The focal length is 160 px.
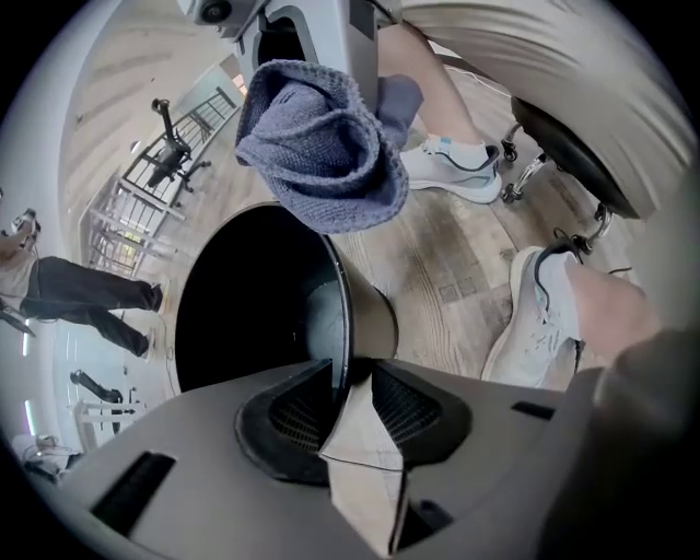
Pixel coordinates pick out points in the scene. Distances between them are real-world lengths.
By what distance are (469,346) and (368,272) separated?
241 millimetres

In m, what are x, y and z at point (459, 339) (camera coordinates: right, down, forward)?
(0.193, 0.105, 0.253)

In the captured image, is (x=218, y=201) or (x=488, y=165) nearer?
(x=488, y=165)

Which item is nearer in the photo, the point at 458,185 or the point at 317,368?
the point at 317,368

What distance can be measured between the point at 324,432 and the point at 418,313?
0.855 ft

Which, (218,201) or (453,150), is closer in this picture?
(453,150)

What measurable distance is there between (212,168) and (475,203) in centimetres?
214.0

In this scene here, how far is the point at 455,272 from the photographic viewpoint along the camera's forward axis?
0.285 metres

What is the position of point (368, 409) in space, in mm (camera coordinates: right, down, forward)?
(33, 249, 269)

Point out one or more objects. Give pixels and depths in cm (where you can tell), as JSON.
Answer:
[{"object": "blue-grey cloth", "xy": [323, 143]}, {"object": "bin", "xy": [253, 294], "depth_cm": 19.2}]

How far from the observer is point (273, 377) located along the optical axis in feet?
0.217

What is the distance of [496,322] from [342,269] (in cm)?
31.2

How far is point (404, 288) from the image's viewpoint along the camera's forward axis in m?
0.313

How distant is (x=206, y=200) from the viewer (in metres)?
0.914

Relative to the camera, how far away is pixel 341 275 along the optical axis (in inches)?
3.65

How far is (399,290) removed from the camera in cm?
31.5

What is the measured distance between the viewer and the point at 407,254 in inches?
12.92

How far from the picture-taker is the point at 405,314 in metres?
0.300
